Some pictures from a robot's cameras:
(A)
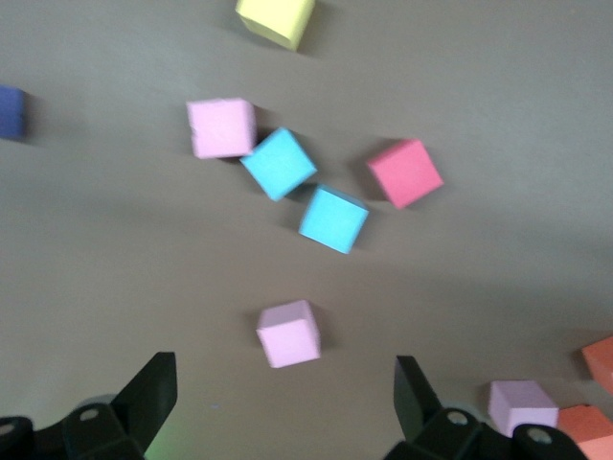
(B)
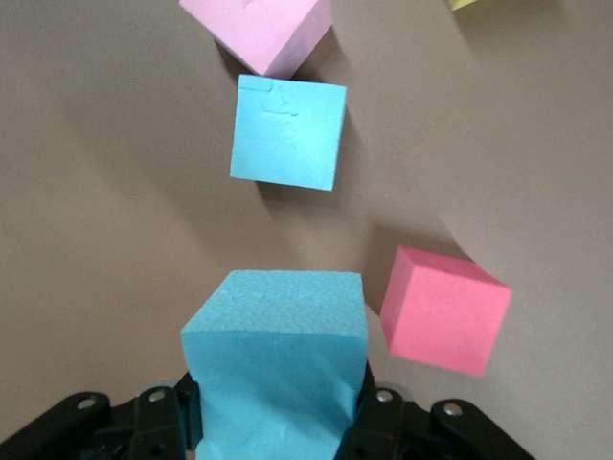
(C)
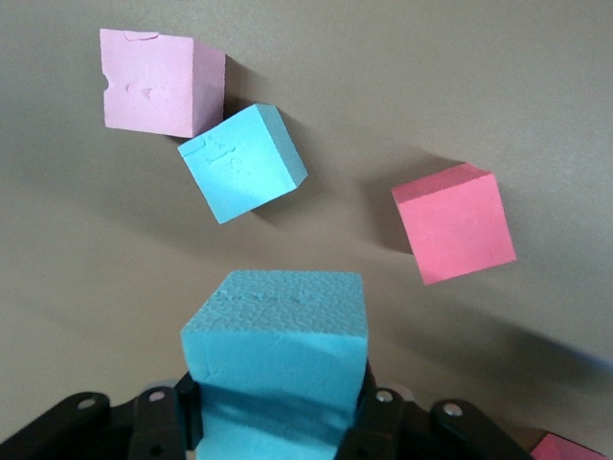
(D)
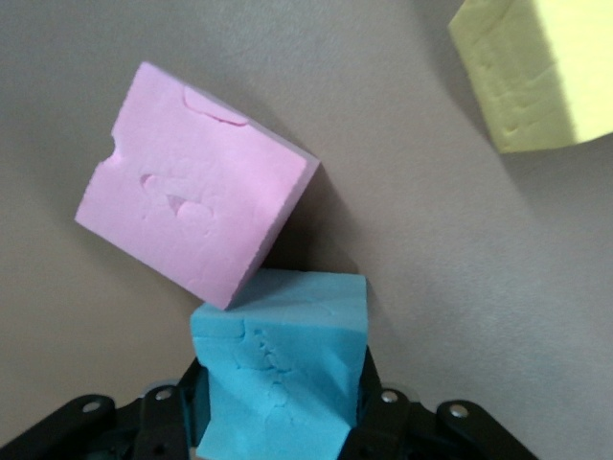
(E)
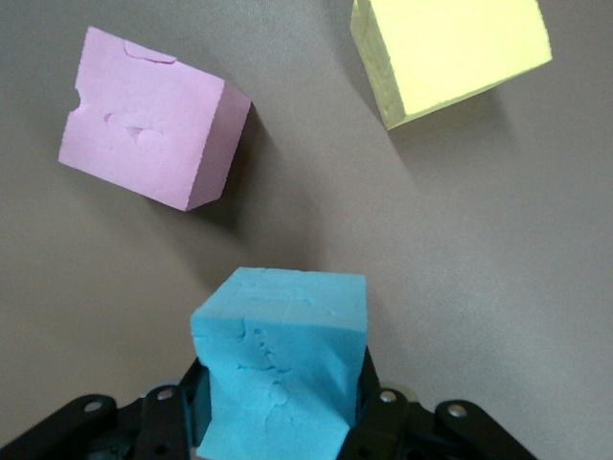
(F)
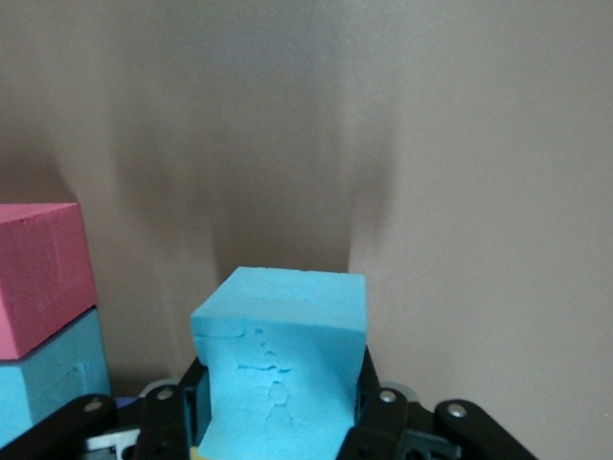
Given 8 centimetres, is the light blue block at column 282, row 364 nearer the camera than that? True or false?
false
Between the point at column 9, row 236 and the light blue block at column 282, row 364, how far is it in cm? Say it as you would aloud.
thirteen centimetres
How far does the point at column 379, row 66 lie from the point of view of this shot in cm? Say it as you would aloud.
eighteen centimetres
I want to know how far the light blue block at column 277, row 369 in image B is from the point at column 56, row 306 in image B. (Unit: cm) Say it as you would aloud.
twenty-eight centimetres
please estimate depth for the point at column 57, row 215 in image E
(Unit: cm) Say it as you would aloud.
twenty-three centimetres
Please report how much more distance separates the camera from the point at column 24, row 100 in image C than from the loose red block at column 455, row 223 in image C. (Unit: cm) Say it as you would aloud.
eight centimetres
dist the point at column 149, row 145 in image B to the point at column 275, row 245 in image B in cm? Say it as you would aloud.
twelve centimetres
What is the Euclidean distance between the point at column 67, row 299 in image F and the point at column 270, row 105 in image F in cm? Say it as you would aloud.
fifteen centimetres
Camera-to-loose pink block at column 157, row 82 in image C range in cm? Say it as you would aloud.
twenty-three centimetres
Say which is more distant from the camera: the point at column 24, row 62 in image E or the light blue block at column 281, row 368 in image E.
the point at column 24, row 62 in image E
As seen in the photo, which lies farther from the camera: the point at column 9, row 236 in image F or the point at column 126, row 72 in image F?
the point at column 126, row 72 in image F
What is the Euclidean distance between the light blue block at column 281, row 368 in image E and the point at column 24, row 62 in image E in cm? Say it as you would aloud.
twenty-three centimetres
